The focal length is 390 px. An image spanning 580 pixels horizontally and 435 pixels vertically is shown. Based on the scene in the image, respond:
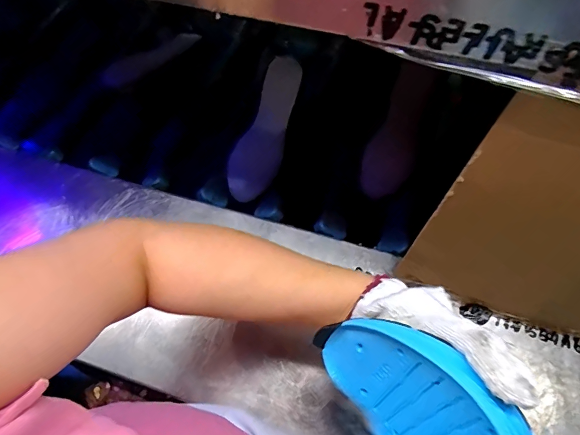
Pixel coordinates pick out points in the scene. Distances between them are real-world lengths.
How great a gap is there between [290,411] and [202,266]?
0.760 feet

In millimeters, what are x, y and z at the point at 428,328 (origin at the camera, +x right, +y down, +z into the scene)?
(91, 73, 252)

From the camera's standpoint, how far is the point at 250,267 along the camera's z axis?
30.1 centimetres

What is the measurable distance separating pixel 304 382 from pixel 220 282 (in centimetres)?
21.4

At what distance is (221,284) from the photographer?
0.296 m

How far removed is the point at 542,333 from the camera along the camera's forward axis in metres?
0.446

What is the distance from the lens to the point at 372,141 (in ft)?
1.751

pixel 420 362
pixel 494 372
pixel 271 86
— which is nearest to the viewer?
pixel 494 372

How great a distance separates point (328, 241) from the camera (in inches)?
19.84

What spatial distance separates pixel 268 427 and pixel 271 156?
0.367m

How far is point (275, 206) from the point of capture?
581 millimetres

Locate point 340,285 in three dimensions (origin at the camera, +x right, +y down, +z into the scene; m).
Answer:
(0.041, 0.055, 0.315)

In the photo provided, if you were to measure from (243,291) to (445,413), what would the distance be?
6.29 inches

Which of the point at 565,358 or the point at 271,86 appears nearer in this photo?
the point at 565,358

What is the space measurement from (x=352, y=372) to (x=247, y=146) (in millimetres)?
394

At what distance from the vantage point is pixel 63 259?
0.848ft

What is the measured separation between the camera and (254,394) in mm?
441

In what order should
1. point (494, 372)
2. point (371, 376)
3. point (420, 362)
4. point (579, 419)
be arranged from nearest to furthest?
point (494, 372) < point (420, 362) < point (371, 376) < point (579, 419)

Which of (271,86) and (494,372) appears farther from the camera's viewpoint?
(271,86)

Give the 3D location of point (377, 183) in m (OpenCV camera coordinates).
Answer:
(0.122, -0.048, 0.537)

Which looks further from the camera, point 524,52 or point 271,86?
point 271,86

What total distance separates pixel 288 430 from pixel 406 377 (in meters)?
0.217

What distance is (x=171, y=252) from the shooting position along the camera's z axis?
29.5 cm
